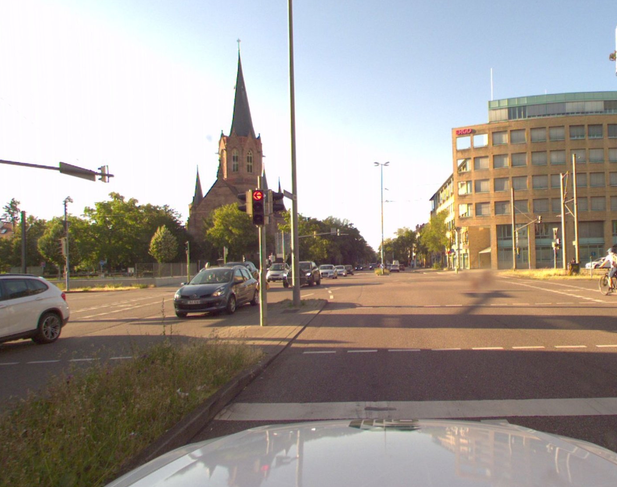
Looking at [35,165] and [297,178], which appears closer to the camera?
[297,178]

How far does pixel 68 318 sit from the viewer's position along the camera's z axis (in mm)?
10896

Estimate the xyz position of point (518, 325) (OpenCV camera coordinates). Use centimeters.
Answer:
(460, 176, 857)

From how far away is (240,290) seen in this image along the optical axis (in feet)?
47.1

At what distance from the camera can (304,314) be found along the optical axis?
12101 millimetres

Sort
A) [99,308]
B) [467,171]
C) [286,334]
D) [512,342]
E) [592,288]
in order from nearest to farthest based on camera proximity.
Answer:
1. [512,342]
2. [286,334]
3. [592,288]
4. [99,308]
5. [467,171]

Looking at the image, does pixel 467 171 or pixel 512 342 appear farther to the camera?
pixel 467 171

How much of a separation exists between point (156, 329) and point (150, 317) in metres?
3.56

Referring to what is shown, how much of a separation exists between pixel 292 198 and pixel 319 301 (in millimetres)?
3569

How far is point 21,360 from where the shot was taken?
27.5 feet

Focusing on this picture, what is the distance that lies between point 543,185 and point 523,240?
8421 mm

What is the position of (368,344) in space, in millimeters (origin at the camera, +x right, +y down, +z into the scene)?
(1151, 1808, 7602)

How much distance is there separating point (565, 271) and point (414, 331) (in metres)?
24.7

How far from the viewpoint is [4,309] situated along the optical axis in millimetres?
9225

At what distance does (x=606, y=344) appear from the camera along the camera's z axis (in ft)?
20.8

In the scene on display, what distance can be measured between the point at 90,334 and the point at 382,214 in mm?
46838

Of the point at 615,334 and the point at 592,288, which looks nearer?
the point at 615,334

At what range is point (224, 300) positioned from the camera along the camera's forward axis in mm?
13522

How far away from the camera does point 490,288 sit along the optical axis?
18.1 meters

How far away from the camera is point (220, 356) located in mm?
5747

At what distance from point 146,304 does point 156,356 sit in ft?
47.2

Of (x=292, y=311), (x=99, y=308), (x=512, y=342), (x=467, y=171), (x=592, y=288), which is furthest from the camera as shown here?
(x=467, y=171)

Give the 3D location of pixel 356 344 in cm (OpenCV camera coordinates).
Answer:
(94, 181, 763)
